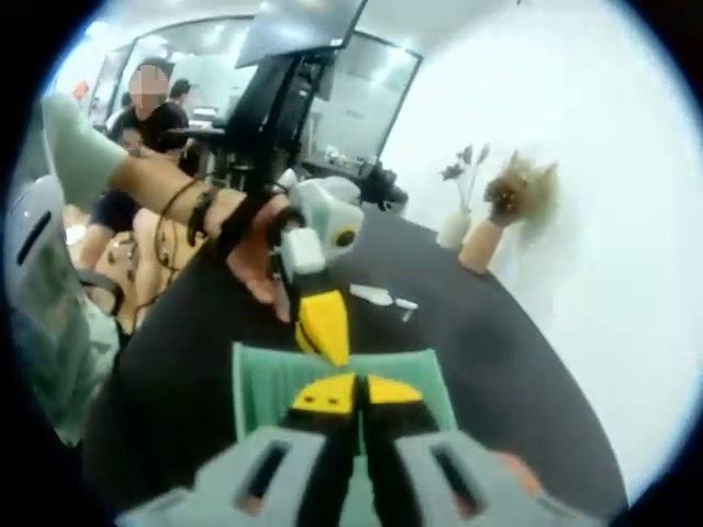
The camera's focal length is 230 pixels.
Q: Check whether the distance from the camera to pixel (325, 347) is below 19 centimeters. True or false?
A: True
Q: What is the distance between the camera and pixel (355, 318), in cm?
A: 25.4
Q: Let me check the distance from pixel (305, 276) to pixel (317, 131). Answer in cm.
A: 252.8
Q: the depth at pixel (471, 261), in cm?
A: 54.6
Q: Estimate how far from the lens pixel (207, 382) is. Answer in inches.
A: 5.0
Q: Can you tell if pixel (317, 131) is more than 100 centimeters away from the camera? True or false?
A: True
